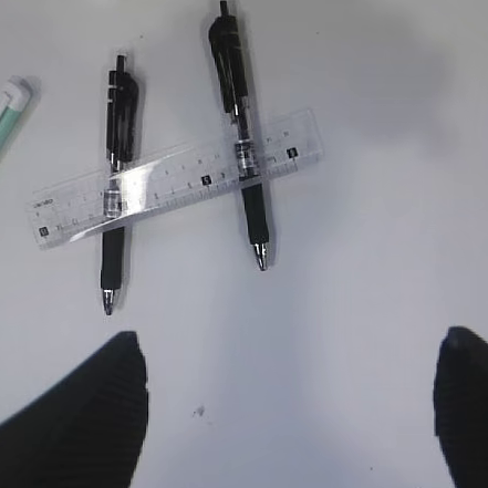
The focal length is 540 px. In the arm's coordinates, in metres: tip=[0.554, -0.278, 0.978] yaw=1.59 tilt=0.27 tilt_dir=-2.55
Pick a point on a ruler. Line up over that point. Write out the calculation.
Ruler: at (168, 180)
Spot straight below the gripper: (330, 211)
Offset right in the image ≈ -0.090 m
Offset up in the image ≈ 0.016 m
Image right, in the arm's axes = (cos(yaw), sin(yaw)) = (cos(1.59), sin(1.59)) = (-0.019, 1.000)
Image up, in the arm's axes = (-sin(yaw), cos(yaw)) = (-1.000, -0.019)
Move = offset right * image right + offset up * image up = -0.090 * (-0.019, 1.000) + 0.016 * (-1.000, -0.019) = (-0.014, -0.090) m
New position = tip + move = (0.554, -0.278) + (-0.014, -0.090) = (0.540, -0.368) m
Length of the move = sqrt((-0.014)^2 + (-0.090)^2) = 0.091 m
Lined up to begin with (within 0.02 m)? 0.091 >= 0.02, so no
